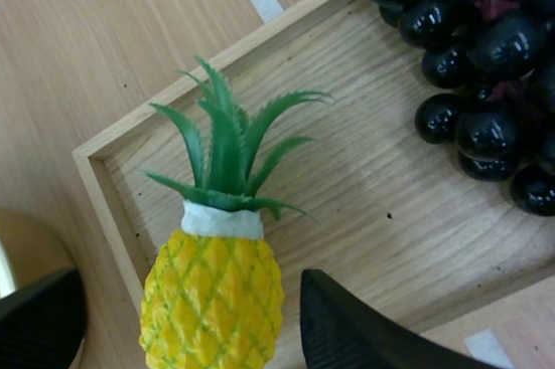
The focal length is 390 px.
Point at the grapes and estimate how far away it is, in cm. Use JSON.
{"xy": [474, 56], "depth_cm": 13.2}
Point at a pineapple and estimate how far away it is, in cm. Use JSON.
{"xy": [211, 302], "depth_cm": 13.8}
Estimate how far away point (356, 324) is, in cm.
8.0
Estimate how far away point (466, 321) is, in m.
0.15
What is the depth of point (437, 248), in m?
0.17
